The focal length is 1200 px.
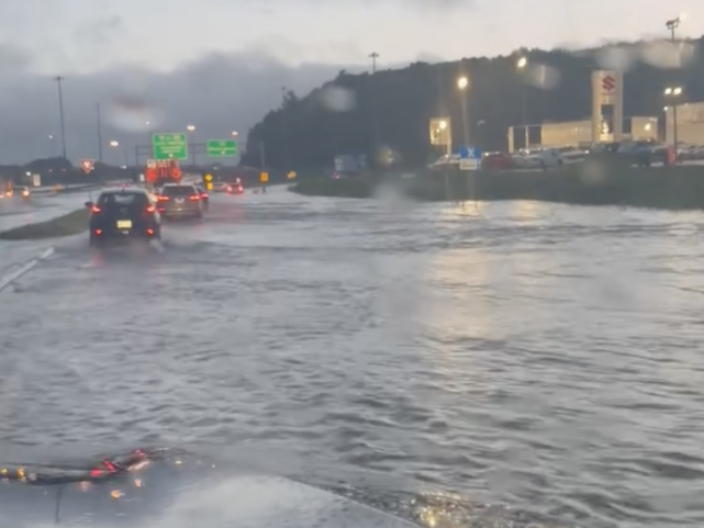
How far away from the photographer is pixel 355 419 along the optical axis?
938cm

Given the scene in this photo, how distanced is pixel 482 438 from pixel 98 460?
8.96ft

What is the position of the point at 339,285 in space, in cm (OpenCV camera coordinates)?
(-20, 36, 1969)

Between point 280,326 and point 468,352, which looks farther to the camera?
point 280,326

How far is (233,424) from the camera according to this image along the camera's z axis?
9.31 meters

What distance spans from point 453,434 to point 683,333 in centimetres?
561

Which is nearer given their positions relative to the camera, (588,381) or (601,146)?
(588,381)

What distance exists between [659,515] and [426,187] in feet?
196

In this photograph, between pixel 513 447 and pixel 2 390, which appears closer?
pixel 513 447

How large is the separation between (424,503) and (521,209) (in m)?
39.2

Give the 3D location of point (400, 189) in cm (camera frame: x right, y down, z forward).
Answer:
(283, -437, 6985)

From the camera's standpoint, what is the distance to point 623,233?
98.9ft

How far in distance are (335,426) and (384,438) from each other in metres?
0.55

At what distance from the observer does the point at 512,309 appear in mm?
16039

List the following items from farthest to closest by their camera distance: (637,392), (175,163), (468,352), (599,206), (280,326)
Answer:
(175,163), (599,206), (280,326), (468,352), (637,392)

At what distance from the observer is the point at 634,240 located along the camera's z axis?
27427mm

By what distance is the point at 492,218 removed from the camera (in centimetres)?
3939

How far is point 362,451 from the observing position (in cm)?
840

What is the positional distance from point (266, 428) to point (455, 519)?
2733 mm

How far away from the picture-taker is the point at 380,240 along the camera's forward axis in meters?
30.8

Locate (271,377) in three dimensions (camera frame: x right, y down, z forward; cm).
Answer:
(-76, 107, 1132)

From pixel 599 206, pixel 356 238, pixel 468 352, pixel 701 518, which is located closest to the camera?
pixel 701 518

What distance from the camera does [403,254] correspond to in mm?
26161
